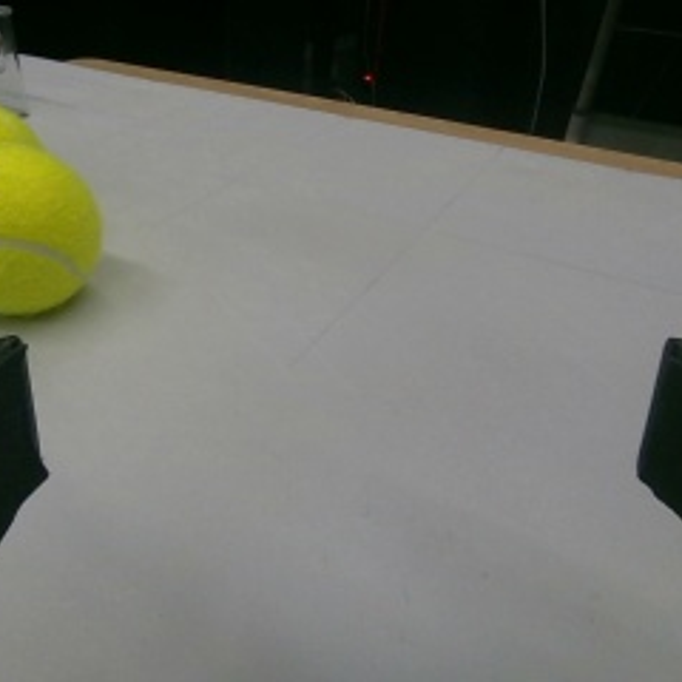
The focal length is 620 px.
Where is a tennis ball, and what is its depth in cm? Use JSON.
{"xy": [9, 206], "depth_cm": 21.2}
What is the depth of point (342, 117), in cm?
47.0
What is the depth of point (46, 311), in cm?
25.3
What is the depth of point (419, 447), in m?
0.195
